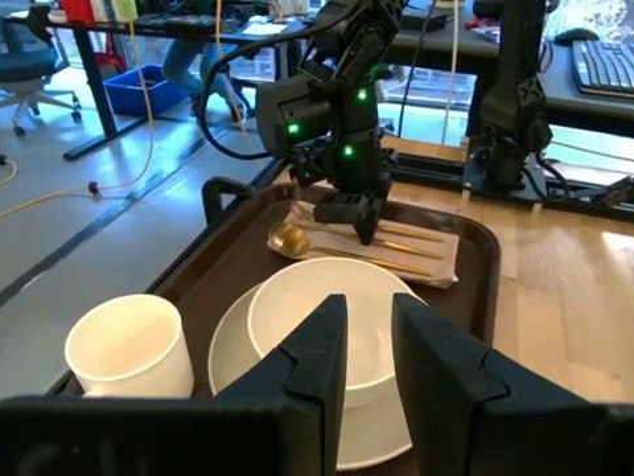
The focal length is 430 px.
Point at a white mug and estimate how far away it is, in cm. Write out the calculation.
Location: (127, 358)
Edges: (65, 346), (186, 346)
Size in pixels = 186 - 65 = 121 px
Actual size ≈ 8.9 cm
Distance from the camera = focal length * actual size / size in pixels = 430 * 8.9 / 121 = 31.6 cm
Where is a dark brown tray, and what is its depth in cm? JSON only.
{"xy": [201, 284], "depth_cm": 51.1}
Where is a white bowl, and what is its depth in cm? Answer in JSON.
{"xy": [292, 292], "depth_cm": 40.6}
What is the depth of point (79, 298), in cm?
164.4
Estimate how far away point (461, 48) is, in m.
0.905
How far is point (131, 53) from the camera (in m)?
3.384
